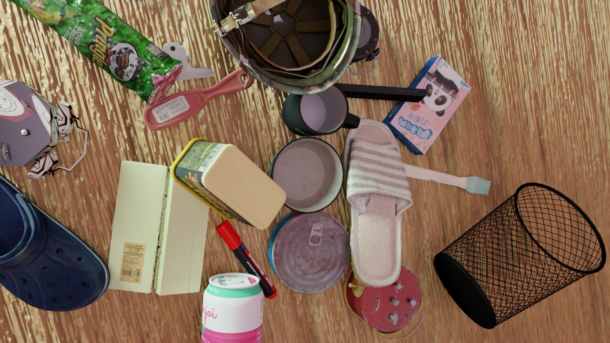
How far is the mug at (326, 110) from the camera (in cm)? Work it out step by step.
Opposite edges: (283, 119), (348, 106)
Real span ≈ 10.2 cm
Apparent span = √((348 − 283)² + (119 − 106)²) = 66 px
Focal length ≈ 440 px
Distance from the camera = focal length × real span ÷ apparent span = 440 × 10.2 ÷ 66 = 68.0 cm
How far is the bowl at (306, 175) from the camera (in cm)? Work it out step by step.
Opposite edges: (306, 137), (306, 212)
Real span ≈ 11.8 cm
Apparent span = 212 − 137 = 75 px
Distance from the camera = focal length × real span ÷ apparent span = 440 × 11.8 ÷ 75 = 69.2 cm
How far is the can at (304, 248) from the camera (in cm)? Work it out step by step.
Opposite edges: (267, 254), (350, 254)
Real span ≈ 13.3 cm
Apparent span = 350 − 267 = 83 px
Distance from the camera = focal length × real span ÷ apparent span = 440 × 13.3 ÷ 83 = 70.5 cm
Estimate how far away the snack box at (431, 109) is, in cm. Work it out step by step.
Opposite edges: (453, 68), (399, 140)
Real span ≈ 15.7 cm
Apparent span = √((453 − 399)² + (140 − 68)²) = 90 px
Distance from the camera = focal length × real span ÷ apparent span = 440 × 15.7 ÷ 90 = 76.8 cm
